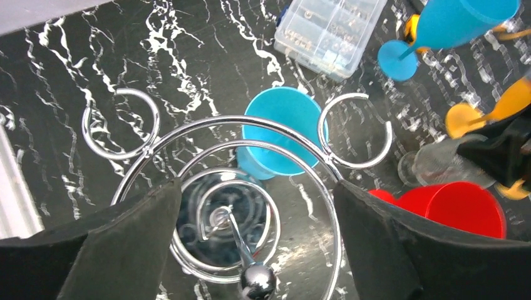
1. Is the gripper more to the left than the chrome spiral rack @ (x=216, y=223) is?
No.
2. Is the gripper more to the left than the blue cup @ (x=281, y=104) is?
Yes.
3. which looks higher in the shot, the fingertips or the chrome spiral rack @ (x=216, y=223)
The fingertips.
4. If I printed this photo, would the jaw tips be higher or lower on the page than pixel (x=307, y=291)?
Higher.
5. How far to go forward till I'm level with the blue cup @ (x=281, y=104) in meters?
0.136
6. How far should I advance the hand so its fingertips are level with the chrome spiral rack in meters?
0.083
